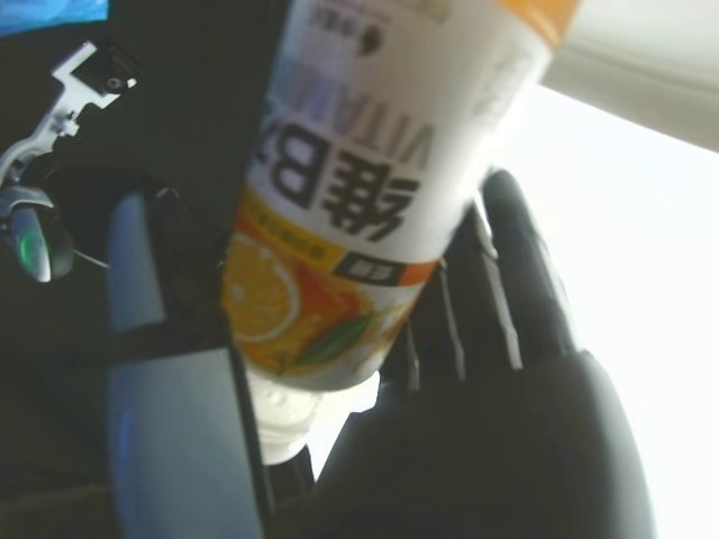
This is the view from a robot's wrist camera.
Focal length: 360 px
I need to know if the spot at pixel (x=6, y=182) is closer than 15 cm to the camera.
no
